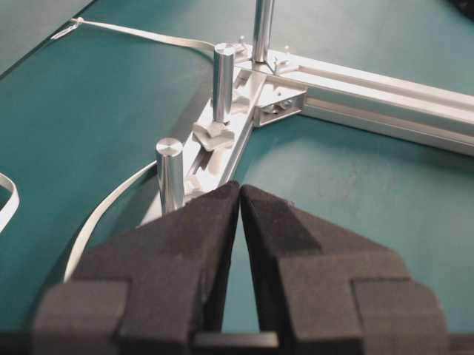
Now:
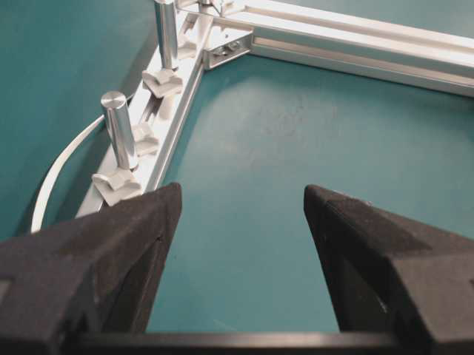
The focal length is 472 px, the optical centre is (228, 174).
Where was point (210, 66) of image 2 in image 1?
[260, 123]
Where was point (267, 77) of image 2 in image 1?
[318, 139]
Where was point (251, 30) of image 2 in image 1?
[304, 90]
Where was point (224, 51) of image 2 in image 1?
[274, 109]
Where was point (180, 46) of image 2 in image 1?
[233, 101]
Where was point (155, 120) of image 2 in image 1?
[204, 174]
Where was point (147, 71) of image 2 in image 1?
[198, 123]
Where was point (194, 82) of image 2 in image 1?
[244, 138]
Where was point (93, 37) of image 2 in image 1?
[141, 89]
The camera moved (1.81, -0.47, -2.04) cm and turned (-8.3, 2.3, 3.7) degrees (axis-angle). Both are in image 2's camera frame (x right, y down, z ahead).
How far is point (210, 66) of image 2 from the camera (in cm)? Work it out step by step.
In image 1: (260, 123)
Lens distortion: small
With the camera's turn undone = (260, 123) rotated by (8.3, -2.3, -3.7) degrees = (236, 51)
Shift in x = 236 − 210 = 26 px
Pixels from centre = 236 − 228 = 8 px
Depth = (focal length × move right − pixels from centre × move ahead) / shift = (472 × 1.81 − 8 × (-2.04)) / 26 = (854.32 − (-16.32)) / 26 = 870.64 / 26 = 33.5 cm
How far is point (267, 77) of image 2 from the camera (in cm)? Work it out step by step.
In image 1: (318, 139)
Lens distortion: small
With the camera's turn undone = (318, 139) rotated by (8.3, -2.3, -3.7) degrees = (296, 64)
Shift in x = 296 − 267 = 29 px
Pixels from centre = 296 − 228 = 68 px
Depth = (focal length × move right − pixels from centre × move ahead) / shift = (472 × 1.81 − 68 × (-2.04)) / 29 = (854.32 − (-138.72)) / 29 = 993.04 / 29 = 34.2 cm
